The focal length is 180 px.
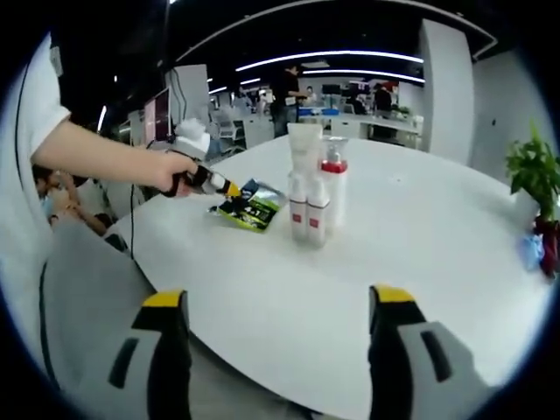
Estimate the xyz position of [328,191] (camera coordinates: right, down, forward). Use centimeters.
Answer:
(7.8, -2.8, 27.7)

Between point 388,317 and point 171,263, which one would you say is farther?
point 171,263

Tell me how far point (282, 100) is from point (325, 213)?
2.352m

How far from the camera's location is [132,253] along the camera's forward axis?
0.307 meters

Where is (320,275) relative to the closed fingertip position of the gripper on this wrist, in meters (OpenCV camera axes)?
(0.049, 0.040, 0.120)

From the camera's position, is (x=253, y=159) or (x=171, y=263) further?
(x=253, y=159)

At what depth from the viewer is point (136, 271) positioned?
0.867 ft

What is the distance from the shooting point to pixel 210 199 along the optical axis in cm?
48.0

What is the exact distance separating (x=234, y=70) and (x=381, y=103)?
3.828 m

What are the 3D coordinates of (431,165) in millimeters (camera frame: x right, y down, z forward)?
(699, -198, 602)

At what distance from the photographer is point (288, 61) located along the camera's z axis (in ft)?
12.338

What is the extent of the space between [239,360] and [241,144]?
3.623m

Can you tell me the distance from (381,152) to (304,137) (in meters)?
0.670

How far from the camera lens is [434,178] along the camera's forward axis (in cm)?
48.4

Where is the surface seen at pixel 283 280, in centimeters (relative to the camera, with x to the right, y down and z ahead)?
(0.8, 10.1, 24.7)

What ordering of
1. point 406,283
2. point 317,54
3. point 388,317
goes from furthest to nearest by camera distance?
point 317,54, point 406,283, point 388,317

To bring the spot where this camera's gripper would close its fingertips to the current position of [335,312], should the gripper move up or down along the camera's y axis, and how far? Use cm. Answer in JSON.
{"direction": "down", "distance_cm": 7.4}

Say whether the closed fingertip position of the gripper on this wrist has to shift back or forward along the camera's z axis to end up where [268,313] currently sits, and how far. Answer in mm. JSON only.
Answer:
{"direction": "forward", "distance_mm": 76}

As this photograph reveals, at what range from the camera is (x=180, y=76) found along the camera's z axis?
3.162m

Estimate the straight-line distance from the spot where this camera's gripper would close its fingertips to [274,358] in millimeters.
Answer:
112

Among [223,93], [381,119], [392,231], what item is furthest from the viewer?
[223,93]

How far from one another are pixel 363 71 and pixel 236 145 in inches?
162.61

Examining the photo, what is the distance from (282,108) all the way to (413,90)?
4337 mm

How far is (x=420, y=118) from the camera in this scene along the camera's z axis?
322.6 cm

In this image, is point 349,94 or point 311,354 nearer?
point 311,354

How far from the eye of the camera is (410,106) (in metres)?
3.482

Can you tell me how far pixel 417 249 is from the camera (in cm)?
25.3
